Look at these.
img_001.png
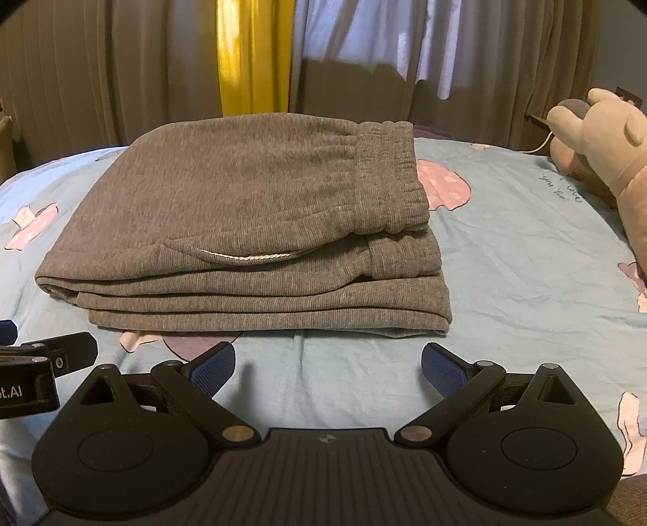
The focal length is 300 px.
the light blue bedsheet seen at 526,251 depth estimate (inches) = 10
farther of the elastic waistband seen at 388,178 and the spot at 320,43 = spot at 320,43
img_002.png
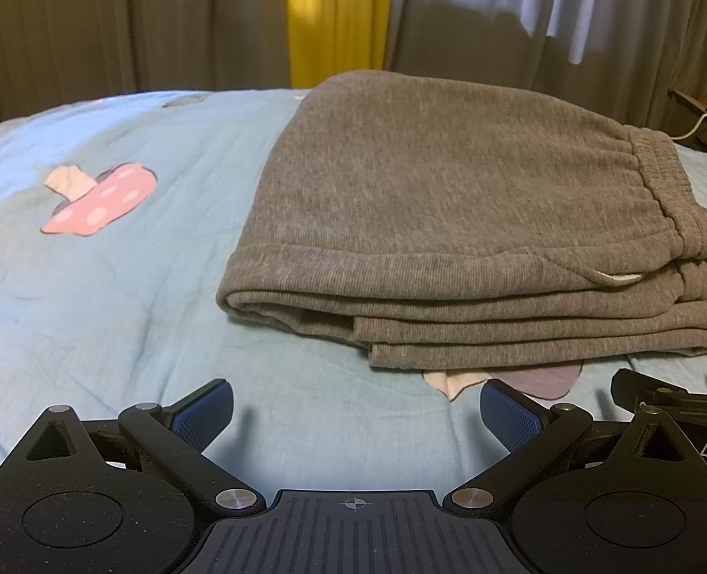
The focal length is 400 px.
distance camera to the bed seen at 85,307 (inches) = 8
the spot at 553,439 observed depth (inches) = 3
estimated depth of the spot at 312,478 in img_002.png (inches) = 6
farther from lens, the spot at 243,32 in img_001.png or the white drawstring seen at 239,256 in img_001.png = spot at 243,32 in img_001.png
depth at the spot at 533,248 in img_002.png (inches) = 8
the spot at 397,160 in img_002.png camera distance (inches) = 10
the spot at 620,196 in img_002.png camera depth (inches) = 9
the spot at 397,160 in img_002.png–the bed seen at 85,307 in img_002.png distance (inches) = 9
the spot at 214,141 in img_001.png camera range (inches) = 11
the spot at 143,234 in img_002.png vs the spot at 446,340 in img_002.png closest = spot at 446,340 in img_002.png
